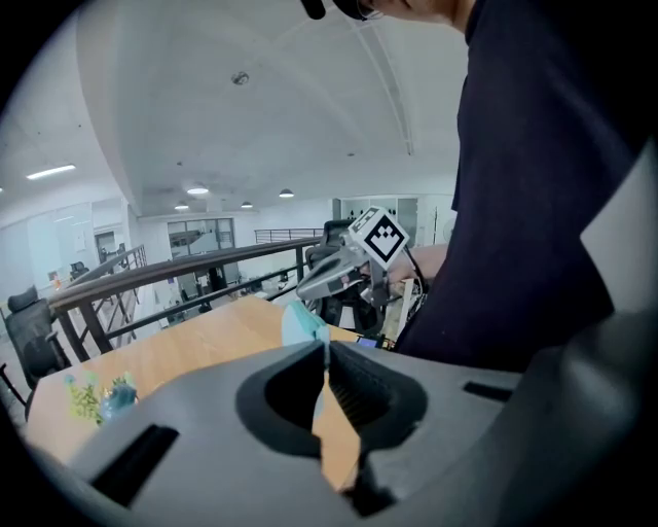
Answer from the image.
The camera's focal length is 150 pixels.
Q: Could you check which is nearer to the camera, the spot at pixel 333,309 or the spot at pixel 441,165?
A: The spot at pixel 333,309.
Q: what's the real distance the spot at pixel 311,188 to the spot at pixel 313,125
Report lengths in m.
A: 2.91 m.
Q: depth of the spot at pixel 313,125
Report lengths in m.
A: 2.69 m.
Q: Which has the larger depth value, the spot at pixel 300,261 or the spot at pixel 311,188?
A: The spot at pixel 311,188.
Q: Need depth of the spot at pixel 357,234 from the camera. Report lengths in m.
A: 0.22 m.
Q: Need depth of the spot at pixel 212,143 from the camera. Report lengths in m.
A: 2.54 m.
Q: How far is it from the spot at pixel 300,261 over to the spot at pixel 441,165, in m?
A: 5.60 m.
